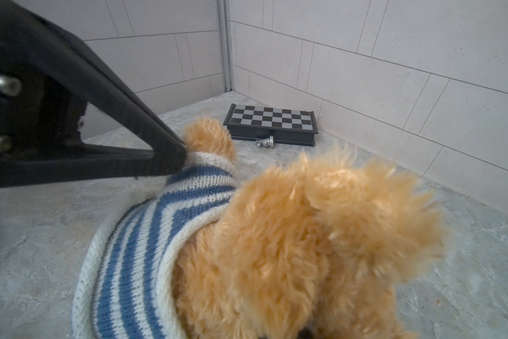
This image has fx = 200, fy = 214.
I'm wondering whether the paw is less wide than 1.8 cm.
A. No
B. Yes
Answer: A
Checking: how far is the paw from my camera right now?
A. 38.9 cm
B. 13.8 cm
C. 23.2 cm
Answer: B
